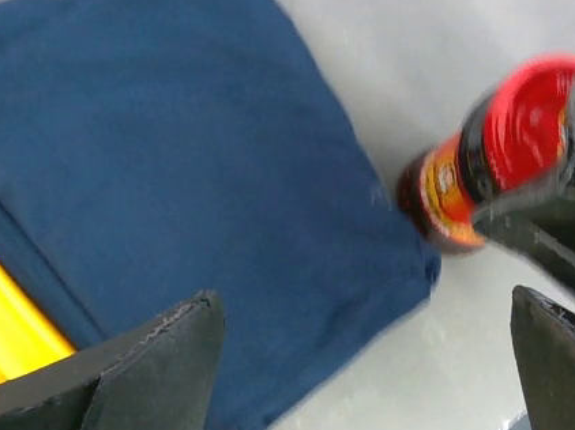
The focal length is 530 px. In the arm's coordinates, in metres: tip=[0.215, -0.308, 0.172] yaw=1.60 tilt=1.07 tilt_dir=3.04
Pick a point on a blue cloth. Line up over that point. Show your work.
Blue cloth: pixel (141, 138)
Spot straight below the gripper: (312, 315)
Gap right in the picture ≈ -0.086 m
Gap up in the picture ≈ 0.086 m
Picture right, in the arm's axes = (cos(yaw), sin(yaw)) = (cos(1.60), sin(1.60)) = (-0.029, 1.000)
Picture up, in the arm's axes = (-sin(yaw), cos(yaw)) = (-1.000, -0.029)
Move = gap right × picture right + gap up × picture up = -0.086 × (-0.029, 1.000) + 0.086 × (-1.000, -0.029) = (-0.084, -0.088) m
Goal = tip + move = (0.215, -0.308) + (-0.084, -0.088) = (0.131, -0.396) m
Length of the move = √((-0.084)² + (-0.088)²) = 0.122 m
Lined up before moving (within 0.02 m)? 0.122 ≥ 0.02, so no
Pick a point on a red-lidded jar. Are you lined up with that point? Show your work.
Red-lidded jar: pixel (513, 140)
Spot straight below the gripper: (312, 315)
Gap right in the picture ≈ 0.062 m
Gap up in the picture ≈ 0.061 m
Picture right, in the arm's axes = (cos(yaw), sin(yaw)) = (cos(1.60), sin(1.60)) = (-0.029, 1.000)
Picture up, in the arm's axes = (-sin(yaw), cos(yaw)) = (-1.000, -0.029)
Move = gap right × picture right + gap up × picture up = 0.062 × (-0.029, 1.000) + 0.061 × (-1.000, -0.029) = (-0.063, 0.060) m
Goal = tip + move = (0.215, -0.308) + (-0.063, 0.060) = (0.152, -0.248) m
Length of the move = √((-0.063)² + 0.060²) = 0.087 m
Lined up (within 0.02 m)? 0.087 ≥ 0.02, so no
